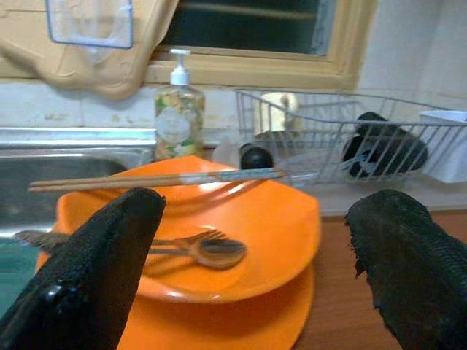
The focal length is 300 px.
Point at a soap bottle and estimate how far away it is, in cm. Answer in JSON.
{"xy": [179, 102], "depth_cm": 46.7}
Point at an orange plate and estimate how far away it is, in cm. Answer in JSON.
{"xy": [270, 215], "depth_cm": 28.5}
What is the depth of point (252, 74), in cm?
61.6
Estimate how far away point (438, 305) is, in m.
0.06
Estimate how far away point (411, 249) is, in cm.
6.9
